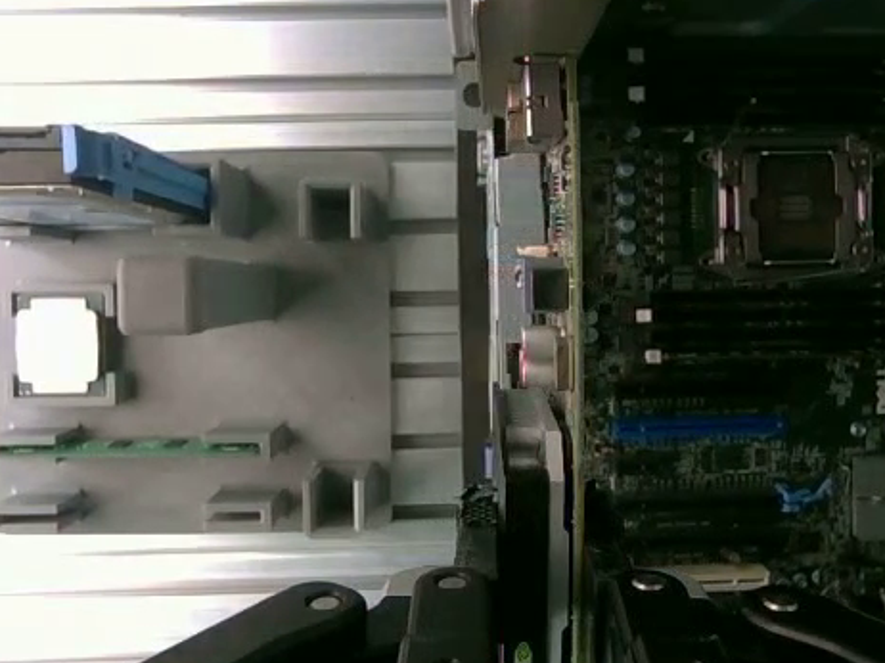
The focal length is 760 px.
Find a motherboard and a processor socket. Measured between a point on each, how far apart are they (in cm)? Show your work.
Motherboard: pixel (807, 242), depth: about 40.3 cm
Processor socket: pixel (792, 192), depth: about 40.3 cm
Offset across the image: about 2.8 cm
Depth offset = 40.3 - 40.3 = 0.0 cm
Total distance = sqrt(offset across the image^2 + depth offset^2) = sqrt(2.8^2 + 0.0^2) = 2.8 cm
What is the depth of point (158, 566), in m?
0.42
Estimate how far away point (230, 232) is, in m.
0.39
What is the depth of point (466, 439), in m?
0.41
